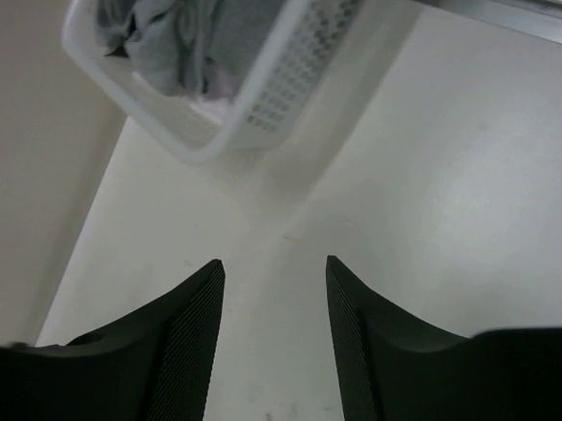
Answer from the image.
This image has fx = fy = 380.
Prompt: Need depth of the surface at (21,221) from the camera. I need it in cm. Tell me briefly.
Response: The distance from the camera to the surface at (21,221) is 56.3 cm.

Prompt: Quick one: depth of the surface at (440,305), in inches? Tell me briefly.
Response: The distance from the camera to the surface at (440,305) is 10.5 in.

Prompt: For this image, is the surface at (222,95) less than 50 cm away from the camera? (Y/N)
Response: Y

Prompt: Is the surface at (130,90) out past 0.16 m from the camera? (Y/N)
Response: Y

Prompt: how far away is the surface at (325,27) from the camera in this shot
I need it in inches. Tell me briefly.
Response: Along the camera's viewing axis, the surface at (325,27) is 11.7 in out.

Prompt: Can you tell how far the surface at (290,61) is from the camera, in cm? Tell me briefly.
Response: The surface at (290,61) is at a depth of 28.6 cm.

